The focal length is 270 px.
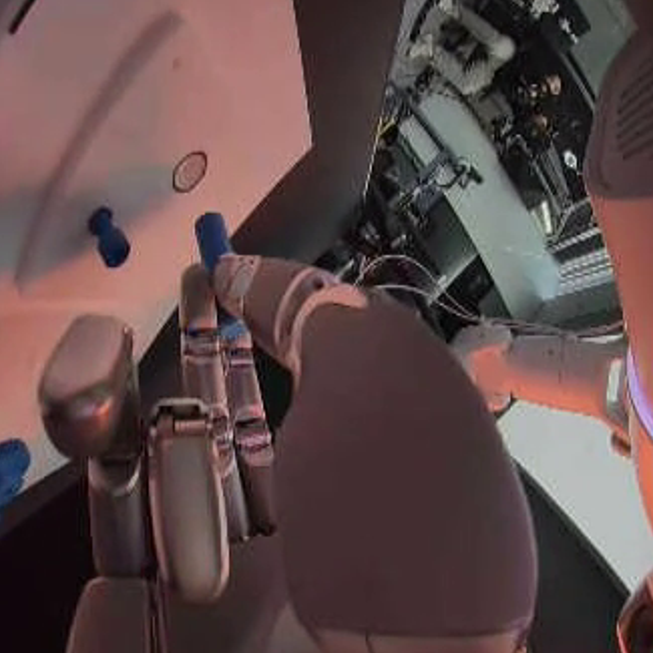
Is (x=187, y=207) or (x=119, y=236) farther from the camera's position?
(x=187, y=207)

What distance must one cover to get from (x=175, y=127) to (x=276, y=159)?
0.105 meters

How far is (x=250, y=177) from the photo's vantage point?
7.26 inches

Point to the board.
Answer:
[123,57]

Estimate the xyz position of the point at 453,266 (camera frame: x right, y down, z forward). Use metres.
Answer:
(0.680, -0.270, 1.382)

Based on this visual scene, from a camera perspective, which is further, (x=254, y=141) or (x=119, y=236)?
(x=254, y=141)

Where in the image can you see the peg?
(211, 242)

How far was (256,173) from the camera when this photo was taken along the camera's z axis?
0.186m

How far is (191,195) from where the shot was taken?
14.1 centimetres

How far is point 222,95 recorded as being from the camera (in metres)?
0.110

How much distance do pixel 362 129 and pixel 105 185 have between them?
26.9cm

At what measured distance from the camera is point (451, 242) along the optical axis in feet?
4.474

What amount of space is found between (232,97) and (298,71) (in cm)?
4.8

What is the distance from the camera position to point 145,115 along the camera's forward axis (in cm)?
8.1

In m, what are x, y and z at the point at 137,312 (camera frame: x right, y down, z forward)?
(-0.143, -0.013, 0.175)

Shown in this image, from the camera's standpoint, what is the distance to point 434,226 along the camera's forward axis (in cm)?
138.1

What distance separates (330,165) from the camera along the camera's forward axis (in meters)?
0.290

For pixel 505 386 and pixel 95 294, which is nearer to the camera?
pixel 95 294

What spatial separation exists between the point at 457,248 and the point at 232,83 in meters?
1.482
